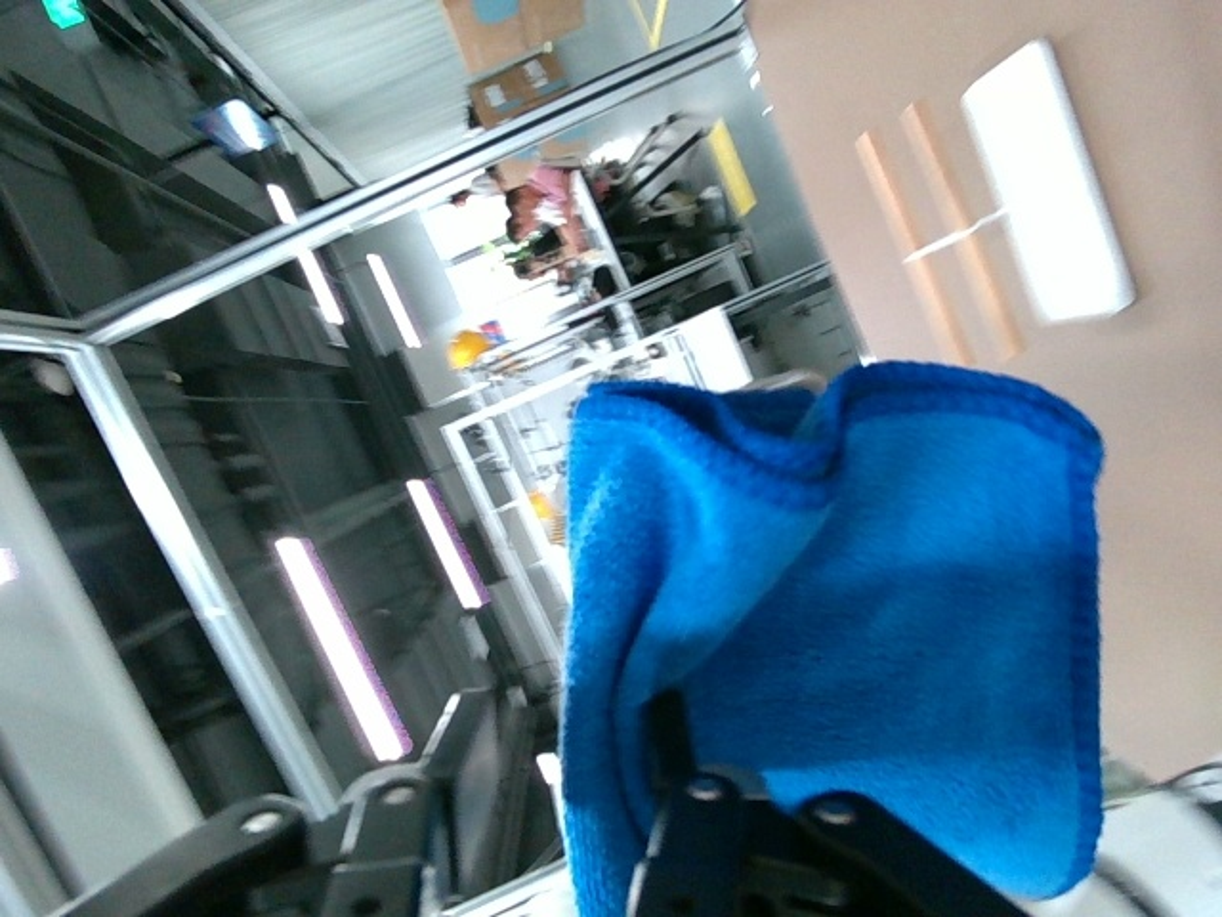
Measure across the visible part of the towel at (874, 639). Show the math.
Physical span: about 10.0 cm
Endpoints: (568, 639), (1096, 639)
Span in pixels = 1096 - 568 = 528 px
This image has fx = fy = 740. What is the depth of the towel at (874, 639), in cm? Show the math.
Distance from the camera = focal length * physical span / span in pixels = 740 * 10.0 / 528 = 14.0 cm
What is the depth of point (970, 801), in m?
0.14
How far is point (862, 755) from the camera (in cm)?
14.4
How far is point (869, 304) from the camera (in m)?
1.13
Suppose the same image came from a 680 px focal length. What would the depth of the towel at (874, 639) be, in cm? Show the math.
Distance from the camera = focal length * physical span / span in pixels = 680 * 10.0 / 528 = 12.9 cm
